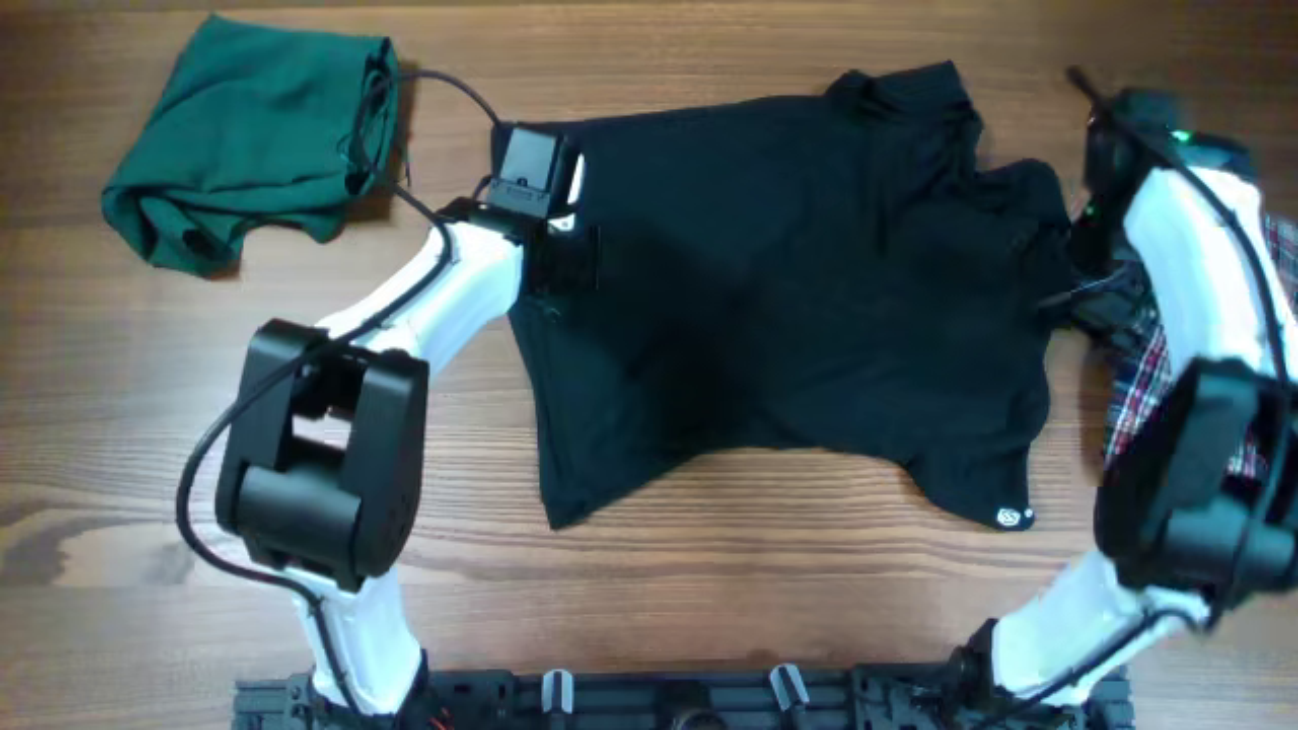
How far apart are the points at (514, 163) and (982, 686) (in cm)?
53.2
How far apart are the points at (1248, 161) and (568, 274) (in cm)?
52.4
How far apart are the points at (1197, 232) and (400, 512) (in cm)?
48.6
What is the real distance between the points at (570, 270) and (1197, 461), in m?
0.531
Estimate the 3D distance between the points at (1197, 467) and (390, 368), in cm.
41.4
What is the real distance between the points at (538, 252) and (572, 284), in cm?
17.2
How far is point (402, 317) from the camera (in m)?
0.530
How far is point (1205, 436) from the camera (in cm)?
46.0
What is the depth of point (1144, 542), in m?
0.484
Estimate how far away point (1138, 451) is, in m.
0.498
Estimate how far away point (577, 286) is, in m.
0.843
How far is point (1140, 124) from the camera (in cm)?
62.1
